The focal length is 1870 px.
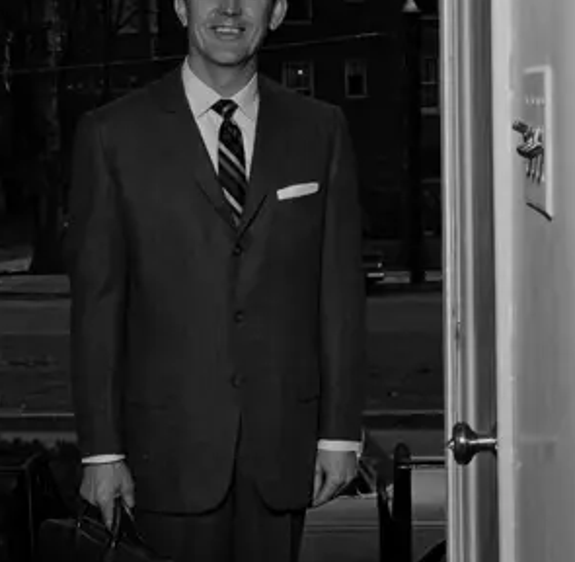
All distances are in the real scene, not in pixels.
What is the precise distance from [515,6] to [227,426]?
1.69 metres

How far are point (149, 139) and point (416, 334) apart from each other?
1747cm

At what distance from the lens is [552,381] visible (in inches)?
89.2

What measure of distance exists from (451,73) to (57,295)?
54.8 ft

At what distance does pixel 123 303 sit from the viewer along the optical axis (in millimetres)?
4067

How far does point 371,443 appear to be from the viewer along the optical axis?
679 inches

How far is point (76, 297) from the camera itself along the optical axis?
4048mm

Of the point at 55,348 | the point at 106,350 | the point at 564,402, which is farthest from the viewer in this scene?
the point at 55,348

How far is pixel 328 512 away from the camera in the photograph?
1266cm

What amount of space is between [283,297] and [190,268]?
21cm

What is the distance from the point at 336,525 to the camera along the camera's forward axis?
1220cm

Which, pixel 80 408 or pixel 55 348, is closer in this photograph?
pixel 80 408

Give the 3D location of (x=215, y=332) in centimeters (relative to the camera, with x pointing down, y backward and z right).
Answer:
(11, -403, -16)

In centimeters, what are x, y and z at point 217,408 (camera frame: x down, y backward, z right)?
(27, -402, -15)

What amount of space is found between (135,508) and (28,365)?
17095 mm

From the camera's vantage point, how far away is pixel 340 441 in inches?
161

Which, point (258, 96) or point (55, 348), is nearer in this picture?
point (258, 96)

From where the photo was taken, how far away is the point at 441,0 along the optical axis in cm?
346

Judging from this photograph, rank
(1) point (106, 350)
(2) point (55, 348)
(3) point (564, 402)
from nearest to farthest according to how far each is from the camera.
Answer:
(3) point (564, 402)
(1) point (106, 350)
(2) point (55, 348)

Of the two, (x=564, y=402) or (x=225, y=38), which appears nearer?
(x=564, y=402)

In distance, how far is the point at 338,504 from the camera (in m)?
13.0

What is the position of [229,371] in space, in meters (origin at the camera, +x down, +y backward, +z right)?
(0.20, -4.03, -0.13)

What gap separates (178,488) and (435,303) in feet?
51.4
